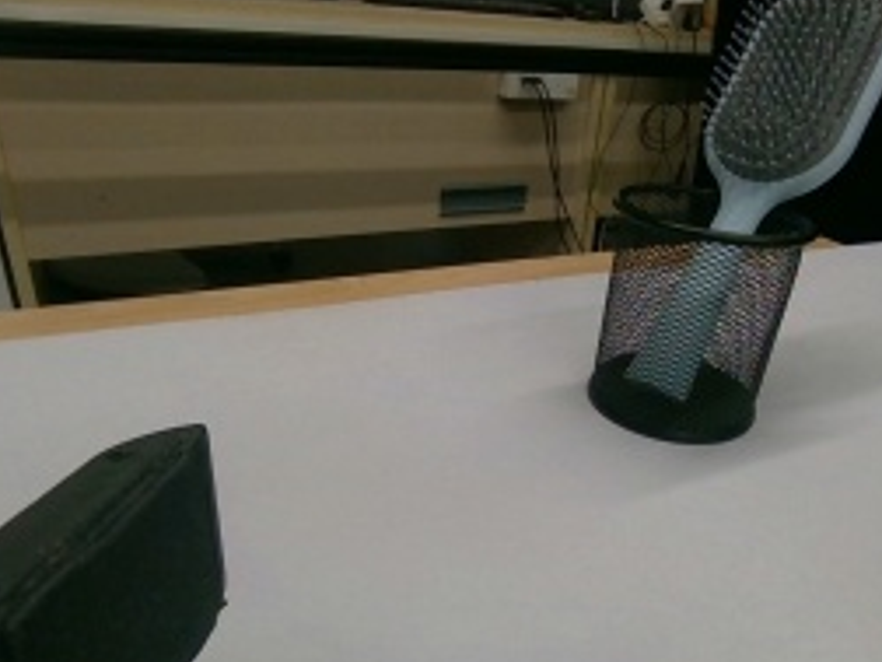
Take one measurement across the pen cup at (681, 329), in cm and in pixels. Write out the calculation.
True size ≈ 12.2 cm
Endpoints: (652, 436), (718, 200)
Size in pixels = sqrt((718 - 652)^2 + (436 - 200)^2) = 245 px
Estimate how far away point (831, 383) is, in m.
0.420
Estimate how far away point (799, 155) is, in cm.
33.8
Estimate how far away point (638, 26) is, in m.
1.607
